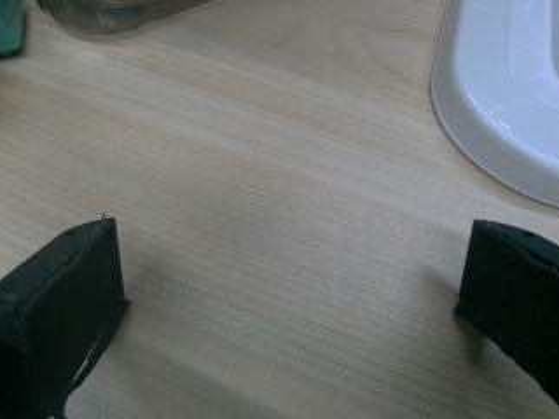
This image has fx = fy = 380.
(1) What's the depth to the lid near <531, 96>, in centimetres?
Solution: 11.8 cm
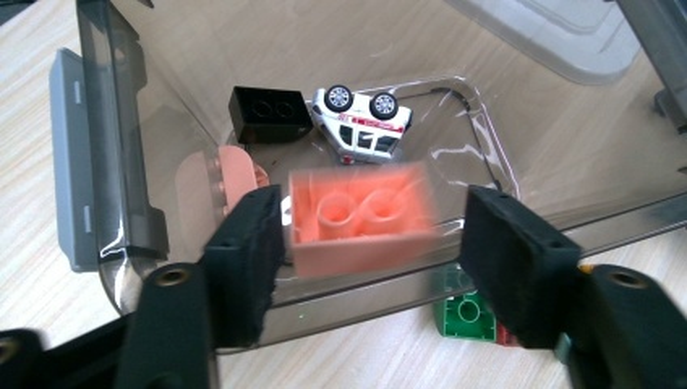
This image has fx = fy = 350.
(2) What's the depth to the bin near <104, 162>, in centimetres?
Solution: 11.4 cm
